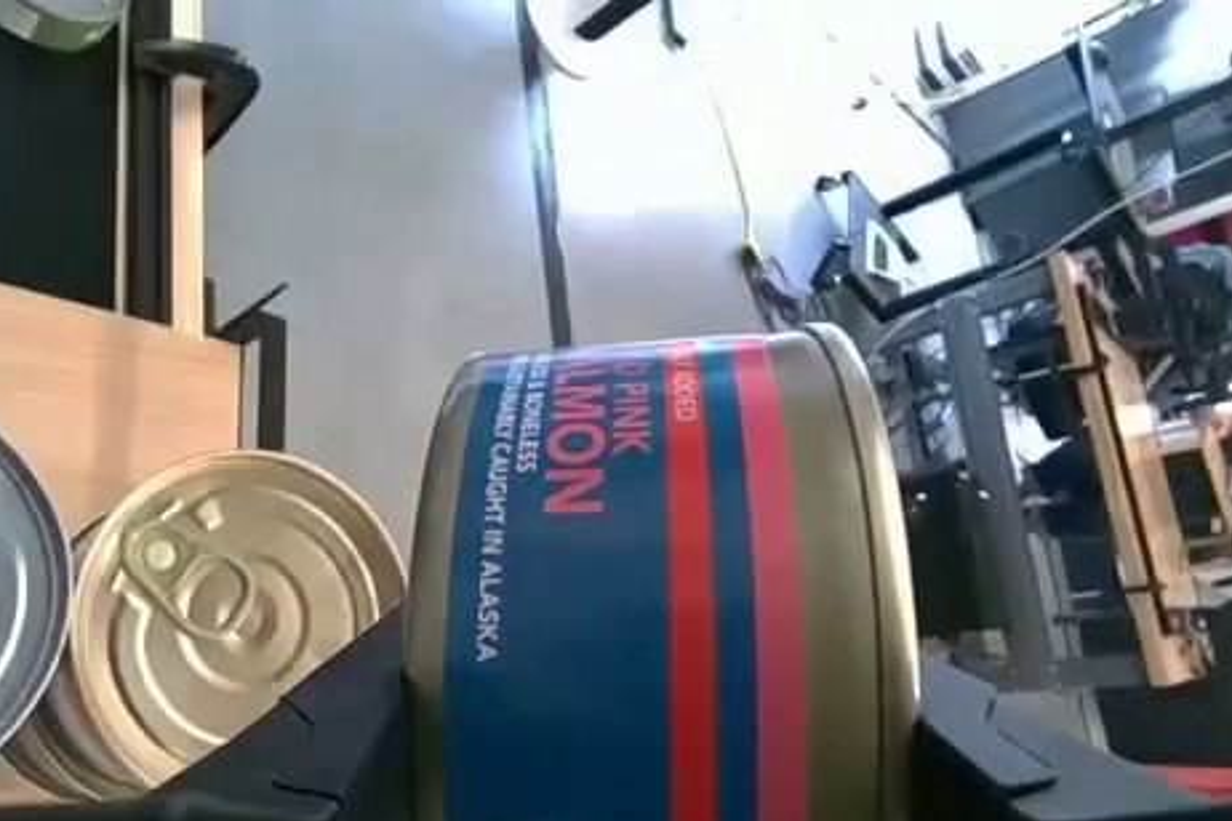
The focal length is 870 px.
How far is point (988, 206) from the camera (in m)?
3.314
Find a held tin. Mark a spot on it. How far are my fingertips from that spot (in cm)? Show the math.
Where the fingertips would meet: pixel (628, 625), depth: about 10.9 cm
Held tin: pixel (668, 641), depth: about 7.5 cm
Ahead = object depth - fingertip depth = 7.5 - 10.9 = -3.4 cm
Right of the fingertips: about 0.0 cm
Down from the fingertips: about -0.4 cm
Total distance = sqrt(ahead^2 + right^2 + down^2) = sqrt((-3.4)^2 + 0.0^2 + (-0.4)^2) = 3.4 cm
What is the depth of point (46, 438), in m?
0.298
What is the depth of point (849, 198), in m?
3.351
